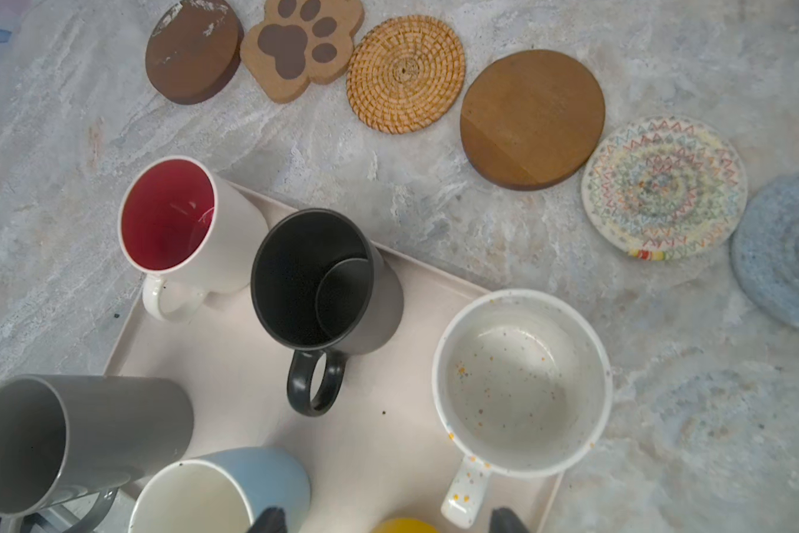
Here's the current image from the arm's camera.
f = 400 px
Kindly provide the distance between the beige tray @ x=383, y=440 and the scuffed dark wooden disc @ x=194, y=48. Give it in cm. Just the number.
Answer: 40.2
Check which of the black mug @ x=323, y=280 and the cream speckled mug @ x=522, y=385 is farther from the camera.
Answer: black mug
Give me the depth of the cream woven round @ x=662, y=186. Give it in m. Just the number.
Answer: 0.288
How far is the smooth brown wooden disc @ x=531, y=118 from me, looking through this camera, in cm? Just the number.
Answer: 31.3
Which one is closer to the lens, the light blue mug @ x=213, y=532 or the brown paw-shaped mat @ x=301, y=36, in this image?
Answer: light blue mug
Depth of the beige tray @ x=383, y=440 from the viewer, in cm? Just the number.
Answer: 31.0
